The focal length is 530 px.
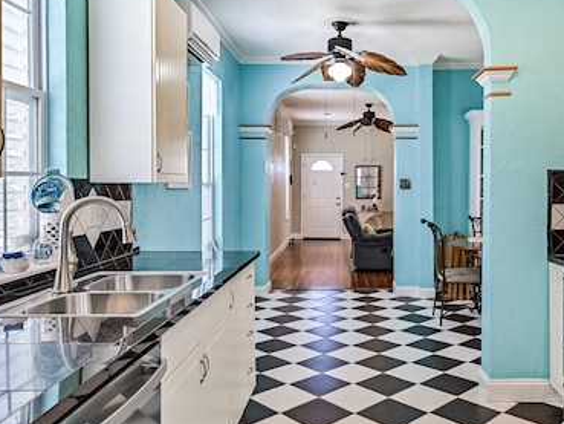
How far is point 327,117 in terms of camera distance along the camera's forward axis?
11360 mm

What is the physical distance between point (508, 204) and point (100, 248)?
2186 millimetres

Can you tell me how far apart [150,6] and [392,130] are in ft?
14.6

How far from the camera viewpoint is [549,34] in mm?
2834

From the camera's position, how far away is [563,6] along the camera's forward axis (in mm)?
2813

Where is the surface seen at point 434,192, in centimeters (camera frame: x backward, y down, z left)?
(-633, -25, -189)

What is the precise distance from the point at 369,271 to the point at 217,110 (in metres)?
3.62

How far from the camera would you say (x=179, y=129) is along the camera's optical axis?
2894 millimetres

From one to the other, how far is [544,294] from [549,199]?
0.55m

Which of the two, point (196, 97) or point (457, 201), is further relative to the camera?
point (457, 201)

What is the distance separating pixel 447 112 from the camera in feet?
20.5

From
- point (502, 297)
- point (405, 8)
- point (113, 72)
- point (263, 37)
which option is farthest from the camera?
point (263, 37)

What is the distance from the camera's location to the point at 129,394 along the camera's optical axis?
136cm

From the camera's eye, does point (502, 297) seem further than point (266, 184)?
No

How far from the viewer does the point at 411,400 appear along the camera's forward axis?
3.10 meters

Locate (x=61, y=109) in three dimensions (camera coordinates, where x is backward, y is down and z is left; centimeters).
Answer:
(-230, -43, 90)

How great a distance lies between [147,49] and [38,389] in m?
1.73

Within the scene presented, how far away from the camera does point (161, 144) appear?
2.60 m

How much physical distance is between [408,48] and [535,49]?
2.63 metres

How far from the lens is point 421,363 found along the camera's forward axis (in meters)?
3.72

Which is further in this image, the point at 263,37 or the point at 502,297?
the point at 263,37

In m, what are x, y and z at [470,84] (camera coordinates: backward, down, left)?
(-6.20, -1.56, -2.31)

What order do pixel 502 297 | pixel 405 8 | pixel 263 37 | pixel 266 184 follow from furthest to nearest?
pixel 266 184, pixel 263 37, pixel 405 8, pixel 502 297
